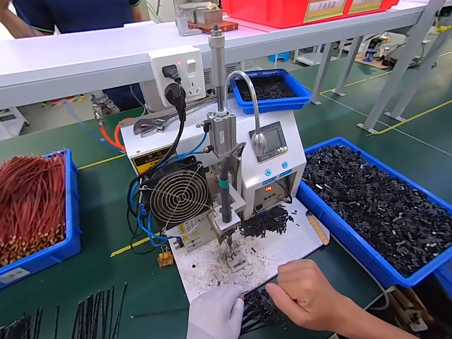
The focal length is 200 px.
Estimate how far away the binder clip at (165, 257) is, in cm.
51.3
